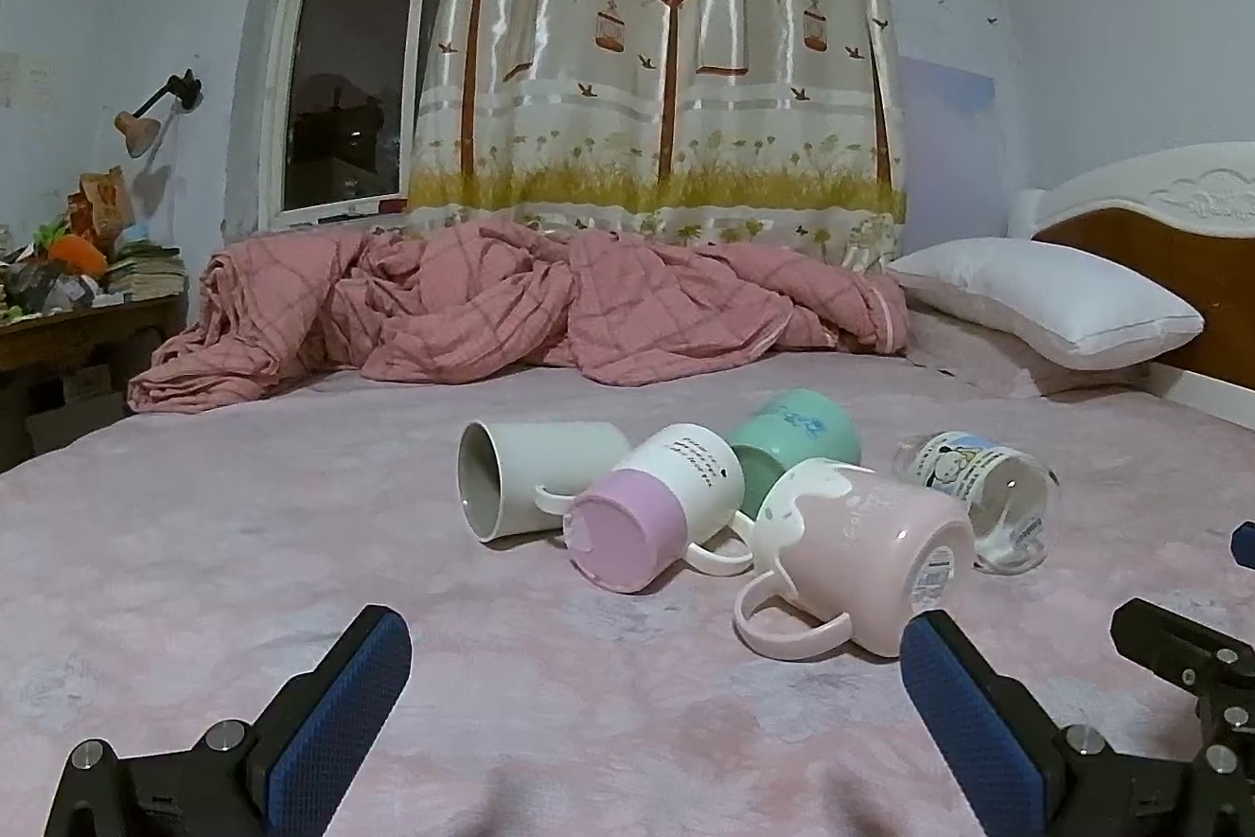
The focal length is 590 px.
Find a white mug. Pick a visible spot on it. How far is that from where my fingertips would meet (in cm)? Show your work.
Where the fingertips would meet: at (654, 594), depth ~ 13.1 cm
White mug: at (525, 489), depth ~ 36.2 cm
Ahead = object depth - fingertip depth = 36.2 - 13.1 = 23.1 cm
Right of the fingertips ~ -8.1 cm
Down from the fingertips ~ -0.5 cm
Distance = sqrt(ahead**2 + right**2 + down**2) = sqrt(23.1**2 + (-8.1)**2 + (-0.5)**2) = 24.5 cm
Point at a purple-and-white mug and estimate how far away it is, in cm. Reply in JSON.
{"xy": [648, 507], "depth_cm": 32.2}
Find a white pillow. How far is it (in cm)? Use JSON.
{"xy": [1051, 298], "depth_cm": 77.6}
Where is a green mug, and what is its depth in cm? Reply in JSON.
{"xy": [792, 439], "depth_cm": 39.2}
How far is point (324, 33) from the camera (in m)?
1.24
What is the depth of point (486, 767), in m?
0.18
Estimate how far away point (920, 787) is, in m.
0.17
